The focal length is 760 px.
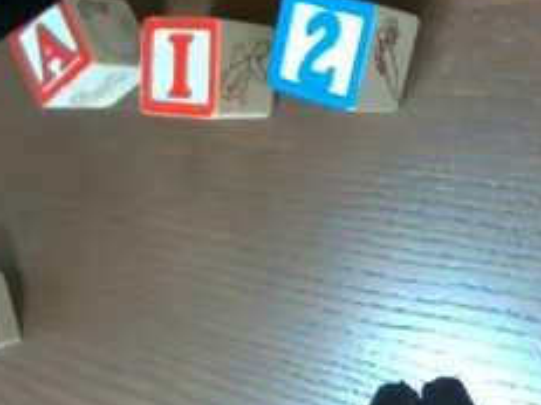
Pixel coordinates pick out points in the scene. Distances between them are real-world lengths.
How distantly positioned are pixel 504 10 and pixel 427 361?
109 mm

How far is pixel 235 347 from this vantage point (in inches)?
10.86

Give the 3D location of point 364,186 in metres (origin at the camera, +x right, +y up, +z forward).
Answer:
(0.030, 0.005, 0.239)

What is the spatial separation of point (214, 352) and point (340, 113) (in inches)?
3.91

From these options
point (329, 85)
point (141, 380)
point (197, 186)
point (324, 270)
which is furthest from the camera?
point (141, 380)

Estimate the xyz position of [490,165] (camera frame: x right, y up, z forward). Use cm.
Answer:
(6.4, 1.1, 21.5)

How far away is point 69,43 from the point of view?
0.259m

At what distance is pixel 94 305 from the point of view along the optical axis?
0.312 m

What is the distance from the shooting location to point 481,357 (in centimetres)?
22.3

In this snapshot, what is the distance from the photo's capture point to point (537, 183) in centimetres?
20.8

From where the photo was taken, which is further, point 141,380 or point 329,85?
point 141,380

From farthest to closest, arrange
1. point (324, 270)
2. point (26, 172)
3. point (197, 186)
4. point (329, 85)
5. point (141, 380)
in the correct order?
point (26, 172)
point (141, 380)
point (197, 186)
point (324, 270)
point (329, 85)

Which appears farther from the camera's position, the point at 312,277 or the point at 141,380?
the point at 141,380

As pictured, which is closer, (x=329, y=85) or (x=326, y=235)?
(x=329, y=85)

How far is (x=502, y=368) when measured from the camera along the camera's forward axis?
0.220 meters

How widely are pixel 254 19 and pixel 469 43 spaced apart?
0.252ft

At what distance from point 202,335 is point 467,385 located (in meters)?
0.100

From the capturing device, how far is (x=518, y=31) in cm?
20.5

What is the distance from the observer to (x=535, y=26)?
7.97 inches

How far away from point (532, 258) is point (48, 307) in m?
0.201

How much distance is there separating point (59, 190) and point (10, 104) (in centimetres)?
4.3

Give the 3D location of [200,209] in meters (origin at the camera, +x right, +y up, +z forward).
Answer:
(-0.023, -0.002, 0.277)

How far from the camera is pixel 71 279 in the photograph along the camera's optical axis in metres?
0.318
